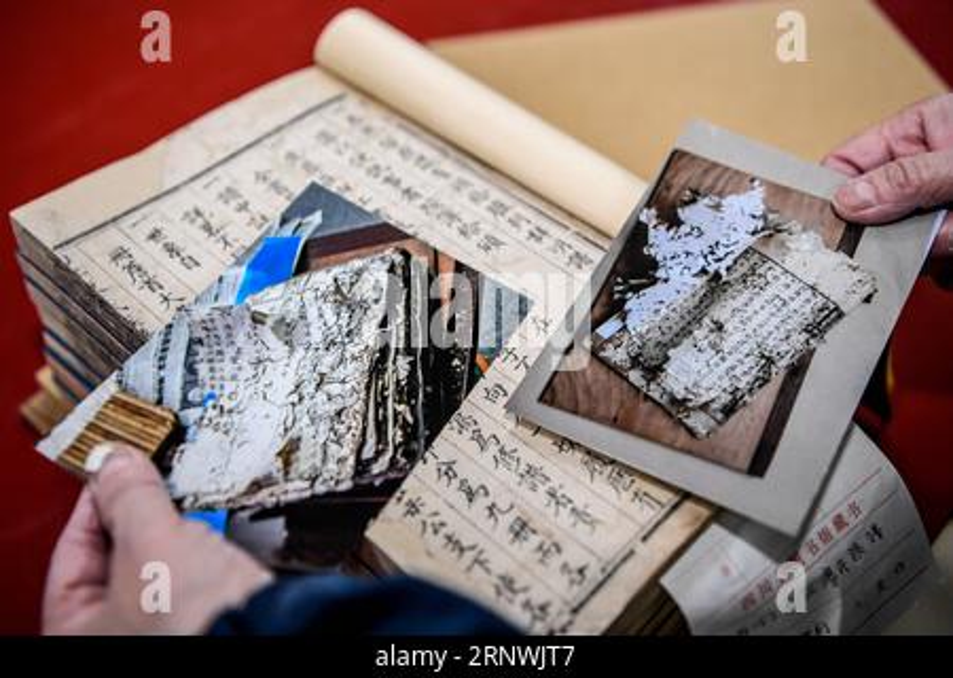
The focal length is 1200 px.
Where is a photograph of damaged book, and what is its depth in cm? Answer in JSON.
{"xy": [312, 363], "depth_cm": 44.4}
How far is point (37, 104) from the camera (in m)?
0.612
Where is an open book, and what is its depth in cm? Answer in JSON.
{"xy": [439, 195], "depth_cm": 50.5}
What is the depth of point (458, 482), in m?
0.423
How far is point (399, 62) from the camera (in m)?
0.539
